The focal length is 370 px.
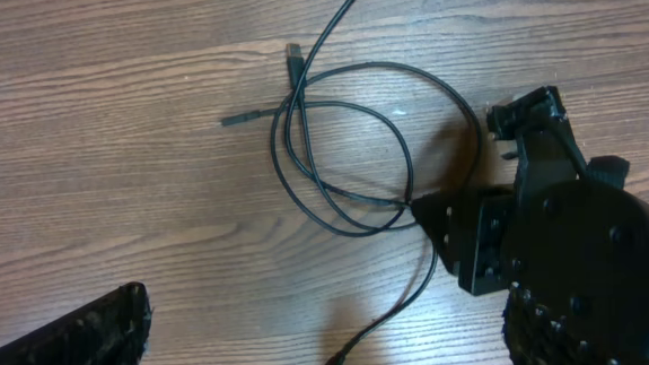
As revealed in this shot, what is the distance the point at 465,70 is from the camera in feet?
1.062

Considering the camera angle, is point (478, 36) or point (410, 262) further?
point (410, 262)

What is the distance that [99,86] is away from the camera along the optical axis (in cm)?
33.6

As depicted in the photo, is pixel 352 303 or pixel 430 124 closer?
pixel 430 124

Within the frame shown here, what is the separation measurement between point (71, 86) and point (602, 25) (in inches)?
18.96

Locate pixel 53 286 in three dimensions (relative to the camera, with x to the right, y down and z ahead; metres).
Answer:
(-0.270, 0.104, 0.371)

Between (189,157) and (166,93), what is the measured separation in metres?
0.062

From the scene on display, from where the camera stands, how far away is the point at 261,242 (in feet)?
1.169

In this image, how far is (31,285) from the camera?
37.2 cm

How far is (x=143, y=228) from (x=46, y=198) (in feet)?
0.319

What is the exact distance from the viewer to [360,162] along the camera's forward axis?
13.40 inches

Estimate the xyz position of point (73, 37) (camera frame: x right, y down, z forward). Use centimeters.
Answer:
(-22.6, -13.0, 33.0)

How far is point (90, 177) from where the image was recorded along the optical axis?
1.152ft

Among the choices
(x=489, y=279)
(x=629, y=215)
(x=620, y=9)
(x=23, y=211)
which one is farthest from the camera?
(x=23, y=211)

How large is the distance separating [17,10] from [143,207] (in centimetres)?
20.5

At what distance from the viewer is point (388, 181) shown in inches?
13.48

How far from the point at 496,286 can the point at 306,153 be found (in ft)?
0.627

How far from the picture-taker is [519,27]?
0.316 m

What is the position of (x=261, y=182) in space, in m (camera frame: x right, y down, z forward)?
(-0.059, 0.000, 0.347)

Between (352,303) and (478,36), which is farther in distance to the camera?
(352,303)

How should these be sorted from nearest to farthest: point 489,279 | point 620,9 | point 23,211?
point 489,279, point 620,9, point 23,211

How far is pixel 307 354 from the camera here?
0.374m

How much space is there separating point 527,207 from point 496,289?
0.100 metres
